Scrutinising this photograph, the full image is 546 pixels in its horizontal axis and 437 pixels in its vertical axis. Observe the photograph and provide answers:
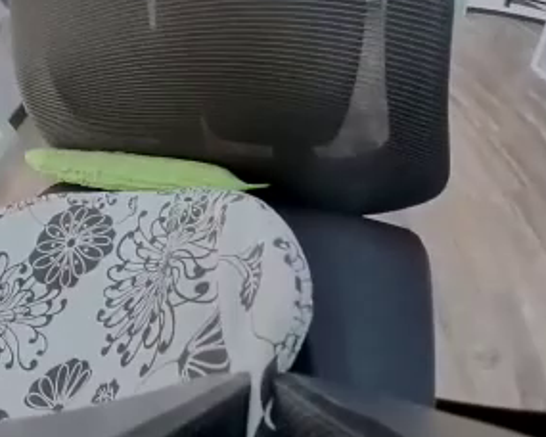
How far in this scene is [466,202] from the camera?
824mm

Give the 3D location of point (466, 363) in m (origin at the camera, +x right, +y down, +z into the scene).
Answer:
(0.445, 0.324, 0.550)

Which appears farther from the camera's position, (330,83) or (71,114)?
(71,114)

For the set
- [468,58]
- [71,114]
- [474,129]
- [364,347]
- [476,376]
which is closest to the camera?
[364,347]

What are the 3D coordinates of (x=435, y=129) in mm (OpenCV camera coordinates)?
(124, -69, 203)

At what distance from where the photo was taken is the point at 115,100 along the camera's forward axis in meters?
0.273

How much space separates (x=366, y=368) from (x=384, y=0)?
0.249 metres

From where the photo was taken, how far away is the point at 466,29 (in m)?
1.742

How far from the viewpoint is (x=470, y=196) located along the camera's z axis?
0.837 metres

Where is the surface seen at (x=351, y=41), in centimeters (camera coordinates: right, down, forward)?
(5.6, -12.7, 18.8)

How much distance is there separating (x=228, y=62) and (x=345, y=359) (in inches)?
9.66

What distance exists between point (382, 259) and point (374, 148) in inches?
3.71

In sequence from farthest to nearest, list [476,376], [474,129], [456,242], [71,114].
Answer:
1. [474,129]
2. [456,242]
3. [476,376]
4. [71,114]

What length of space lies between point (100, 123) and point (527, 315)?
0.971m

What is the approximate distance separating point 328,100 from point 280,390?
205 millimetres

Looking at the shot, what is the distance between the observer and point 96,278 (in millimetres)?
207

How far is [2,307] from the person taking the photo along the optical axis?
0.612 ft

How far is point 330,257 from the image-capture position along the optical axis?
0.799 feet

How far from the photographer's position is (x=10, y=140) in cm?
137.4

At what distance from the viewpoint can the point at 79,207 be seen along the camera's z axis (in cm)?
22.7

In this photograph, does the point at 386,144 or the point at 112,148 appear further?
the point at 112,148

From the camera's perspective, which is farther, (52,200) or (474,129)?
(474,129)

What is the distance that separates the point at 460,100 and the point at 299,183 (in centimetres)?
131.6
